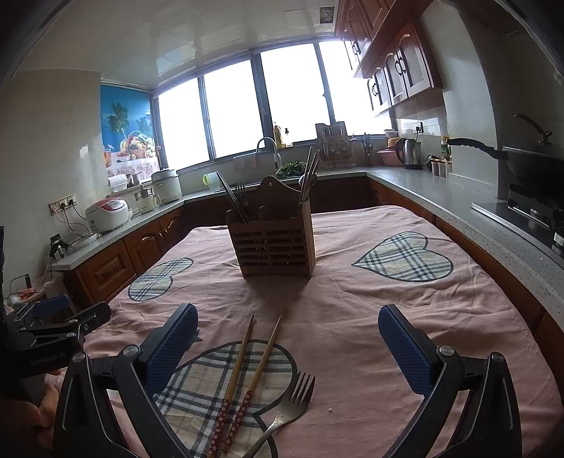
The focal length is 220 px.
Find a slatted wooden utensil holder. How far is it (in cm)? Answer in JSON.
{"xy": [275, 243], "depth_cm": 38.2}
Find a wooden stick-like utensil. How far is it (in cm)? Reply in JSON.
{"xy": [230, 391], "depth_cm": 19.0}
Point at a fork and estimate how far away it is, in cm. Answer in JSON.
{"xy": [294, 403], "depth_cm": 17.2}
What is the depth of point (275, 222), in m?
0.365
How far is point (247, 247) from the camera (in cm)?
39.9
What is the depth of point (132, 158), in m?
1.702
